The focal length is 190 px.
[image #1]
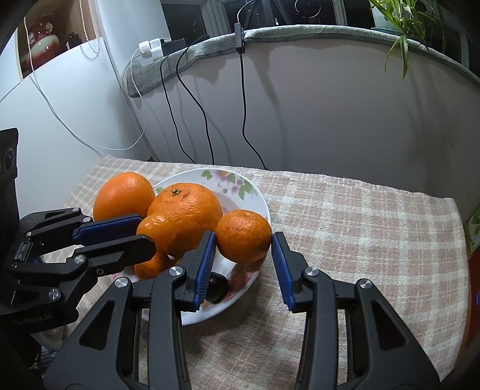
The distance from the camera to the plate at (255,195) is 17.7cm.
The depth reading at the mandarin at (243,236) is 10.9cm.
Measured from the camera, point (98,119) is 41.8cm away.
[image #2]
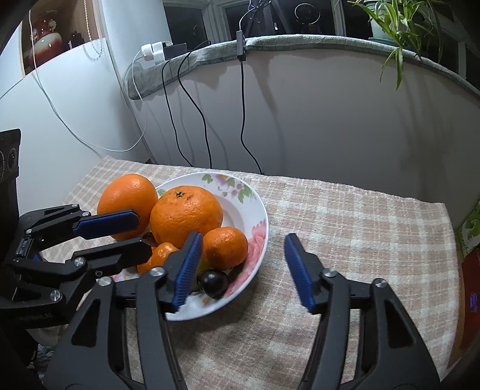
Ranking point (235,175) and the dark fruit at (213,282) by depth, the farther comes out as point (235,175).
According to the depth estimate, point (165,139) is 56.4cm from the camera.
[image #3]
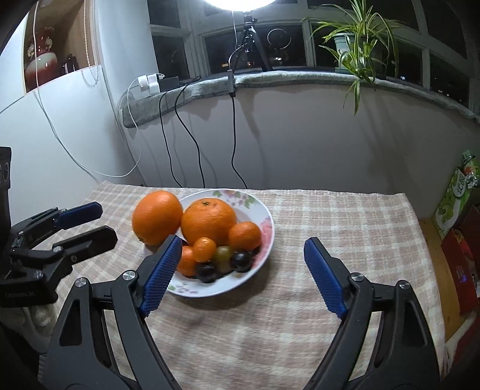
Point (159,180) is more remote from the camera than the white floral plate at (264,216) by 41.8cm.
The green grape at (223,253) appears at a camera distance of 19.7cm.
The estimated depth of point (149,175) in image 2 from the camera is 32.3cm.
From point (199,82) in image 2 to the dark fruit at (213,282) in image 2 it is 41.7cm.
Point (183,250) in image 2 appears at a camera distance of 9.4cm.
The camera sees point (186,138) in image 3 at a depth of 51.8cm.
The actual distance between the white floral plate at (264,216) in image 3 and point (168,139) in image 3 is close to 43.8cm.
